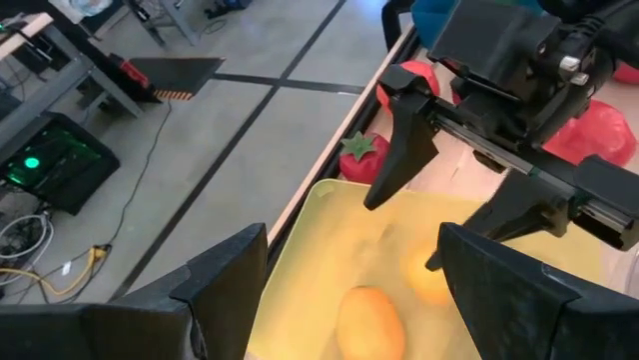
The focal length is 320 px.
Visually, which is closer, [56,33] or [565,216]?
[565,216]

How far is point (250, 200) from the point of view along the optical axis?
165.1 cm

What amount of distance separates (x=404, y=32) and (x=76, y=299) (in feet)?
6.737

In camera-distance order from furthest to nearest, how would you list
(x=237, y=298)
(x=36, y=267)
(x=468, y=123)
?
(x=36, y=267), (x=468, y=123), (x=237, y=298)

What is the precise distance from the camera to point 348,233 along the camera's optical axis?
0.385 metres

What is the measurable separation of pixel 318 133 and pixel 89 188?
1.664 meters

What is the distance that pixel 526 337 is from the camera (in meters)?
0.066

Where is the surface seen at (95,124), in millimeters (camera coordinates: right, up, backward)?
(-1958, 505, -2758)

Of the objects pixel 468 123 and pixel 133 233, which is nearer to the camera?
pixel 468 123

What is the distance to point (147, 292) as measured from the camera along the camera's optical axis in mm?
62

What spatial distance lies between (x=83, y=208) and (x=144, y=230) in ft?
2.263

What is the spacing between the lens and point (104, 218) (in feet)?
6.562

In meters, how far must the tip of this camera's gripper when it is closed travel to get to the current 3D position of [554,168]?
0.132

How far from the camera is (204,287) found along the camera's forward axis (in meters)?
0.064

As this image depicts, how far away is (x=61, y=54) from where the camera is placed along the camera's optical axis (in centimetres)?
220.8

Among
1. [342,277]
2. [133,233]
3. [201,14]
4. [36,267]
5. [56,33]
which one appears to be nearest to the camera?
[342,277]

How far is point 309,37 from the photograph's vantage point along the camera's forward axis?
235.5 cm

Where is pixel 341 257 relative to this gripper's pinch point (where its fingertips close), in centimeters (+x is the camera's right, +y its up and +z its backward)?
(1.2, -6.6, -26.3)

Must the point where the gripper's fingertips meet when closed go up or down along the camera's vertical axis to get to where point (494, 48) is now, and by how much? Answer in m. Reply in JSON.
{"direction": "up", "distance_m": 0.083}

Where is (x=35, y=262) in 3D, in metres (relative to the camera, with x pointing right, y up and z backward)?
(-1.799, -0.495, -2.004)

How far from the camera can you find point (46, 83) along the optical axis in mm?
2081

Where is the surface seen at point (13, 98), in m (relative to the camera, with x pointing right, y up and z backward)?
(-2.081, 0.569, -2.157)

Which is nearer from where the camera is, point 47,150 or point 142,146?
point 47,150

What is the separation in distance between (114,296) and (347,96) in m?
1.614

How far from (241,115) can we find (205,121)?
0.973 ft

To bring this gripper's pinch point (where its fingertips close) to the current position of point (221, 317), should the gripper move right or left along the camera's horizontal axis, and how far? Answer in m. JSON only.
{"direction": "left", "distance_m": 0.032}

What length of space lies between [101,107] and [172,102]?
89.9 centimetres
